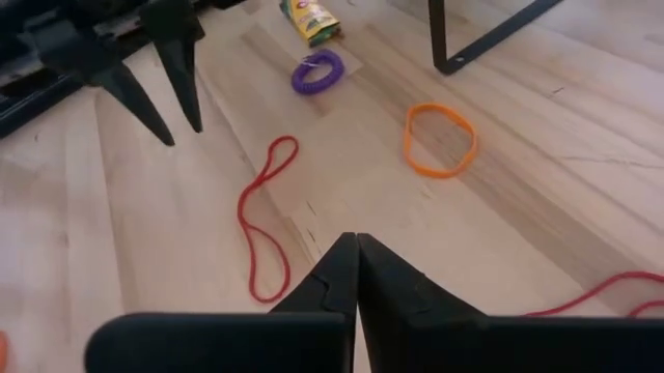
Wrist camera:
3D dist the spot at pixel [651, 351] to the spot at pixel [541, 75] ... 26.2cm
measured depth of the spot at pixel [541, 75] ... 24.3cm
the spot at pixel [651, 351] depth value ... 3.4cm
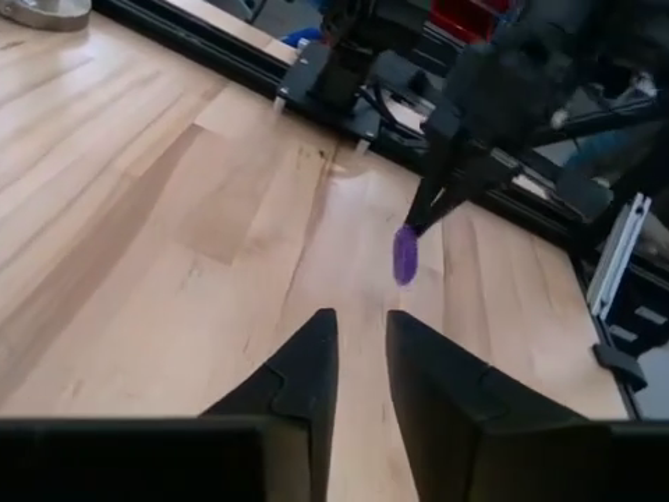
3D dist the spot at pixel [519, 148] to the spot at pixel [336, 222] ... 17.7cm
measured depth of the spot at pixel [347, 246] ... 40.1cm
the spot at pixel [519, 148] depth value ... 29.0cm
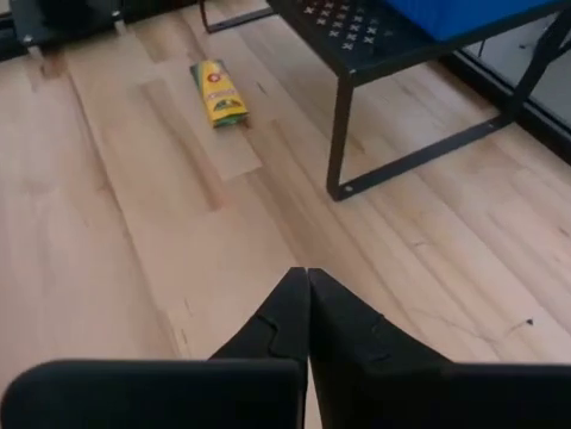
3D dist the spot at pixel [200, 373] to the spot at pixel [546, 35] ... 40.7cm
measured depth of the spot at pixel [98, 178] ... 35.9cm
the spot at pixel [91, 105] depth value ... 41.6cm
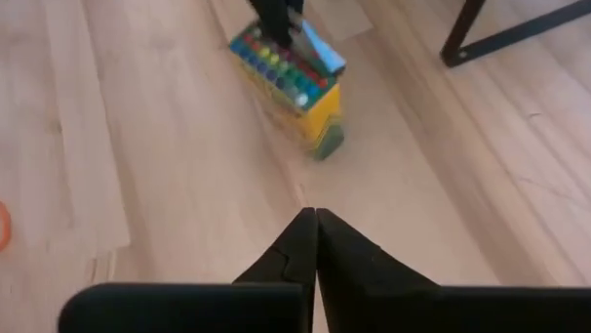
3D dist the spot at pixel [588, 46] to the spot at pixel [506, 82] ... 7.8cm
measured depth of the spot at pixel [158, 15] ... 33.7cm
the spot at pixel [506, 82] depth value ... 27.1cm
